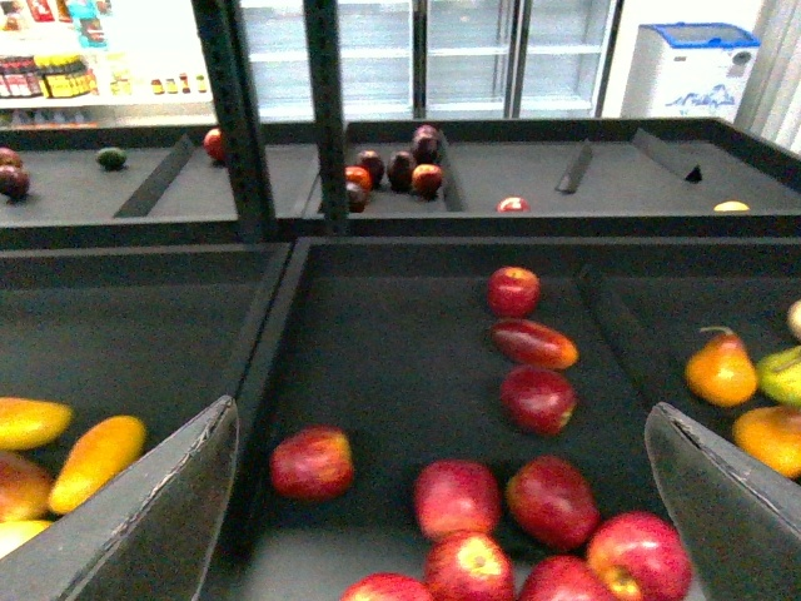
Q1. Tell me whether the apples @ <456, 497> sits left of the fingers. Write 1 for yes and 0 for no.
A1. 0

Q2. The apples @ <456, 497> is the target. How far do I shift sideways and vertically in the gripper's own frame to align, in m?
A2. Right 0.045 m, down 0.333 m.

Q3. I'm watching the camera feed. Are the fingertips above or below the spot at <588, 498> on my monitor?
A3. Above.

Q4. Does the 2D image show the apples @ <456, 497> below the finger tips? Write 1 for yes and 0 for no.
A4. 1.

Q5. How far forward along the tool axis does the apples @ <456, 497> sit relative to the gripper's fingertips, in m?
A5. About 0.250 m.

